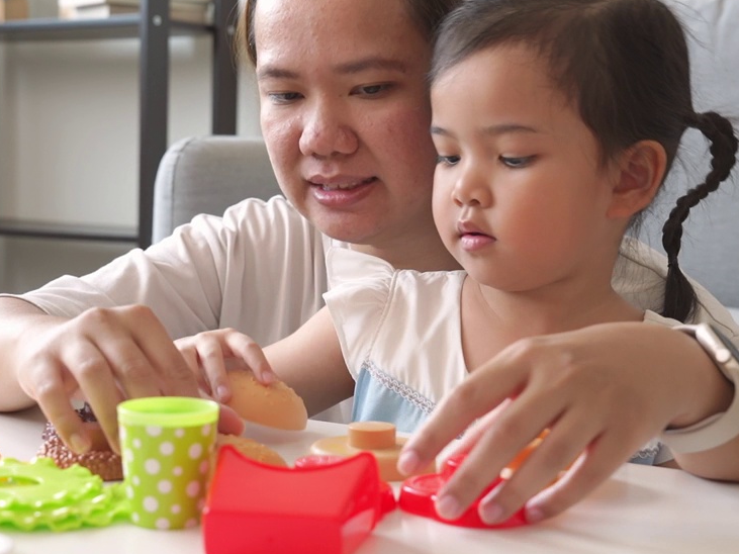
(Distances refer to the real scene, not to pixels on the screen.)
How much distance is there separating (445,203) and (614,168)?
146mm

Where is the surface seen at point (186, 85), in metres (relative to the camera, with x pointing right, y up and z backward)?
(-0.49, 0.51, -3.12)

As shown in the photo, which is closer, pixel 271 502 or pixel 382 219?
pixel 271 502

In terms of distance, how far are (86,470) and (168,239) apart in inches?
29.6

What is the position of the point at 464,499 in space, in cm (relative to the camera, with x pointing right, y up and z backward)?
(5, -11, -59)

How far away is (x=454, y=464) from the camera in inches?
26.1

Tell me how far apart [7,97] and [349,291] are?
2.68 metres

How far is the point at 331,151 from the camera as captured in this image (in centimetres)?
109

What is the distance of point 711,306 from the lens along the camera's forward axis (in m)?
1.08

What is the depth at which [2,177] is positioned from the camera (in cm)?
346

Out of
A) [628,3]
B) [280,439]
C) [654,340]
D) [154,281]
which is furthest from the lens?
[154,281]

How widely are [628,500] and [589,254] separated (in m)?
0.33

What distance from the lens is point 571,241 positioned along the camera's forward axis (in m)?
0.92

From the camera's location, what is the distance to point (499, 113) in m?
0.89

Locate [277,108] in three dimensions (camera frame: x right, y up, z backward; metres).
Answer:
(-0.09, 0.16, -1.13)

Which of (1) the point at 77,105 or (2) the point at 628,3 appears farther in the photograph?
(1) the point at 77,105

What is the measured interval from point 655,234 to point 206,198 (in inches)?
32.9

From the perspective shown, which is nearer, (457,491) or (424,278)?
(457,491)

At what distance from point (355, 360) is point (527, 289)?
6.0 inches

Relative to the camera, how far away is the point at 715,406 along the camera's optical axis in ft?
2.25

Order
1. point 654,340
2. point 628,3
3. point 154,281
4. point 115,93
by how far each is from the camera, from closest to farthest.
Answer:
1. point 654,340
2. point 628,3
3. point 154,281
4. point 115,93

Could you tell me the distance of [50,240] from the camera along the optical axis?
3356mm

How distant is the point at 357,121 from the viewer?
1.09 m
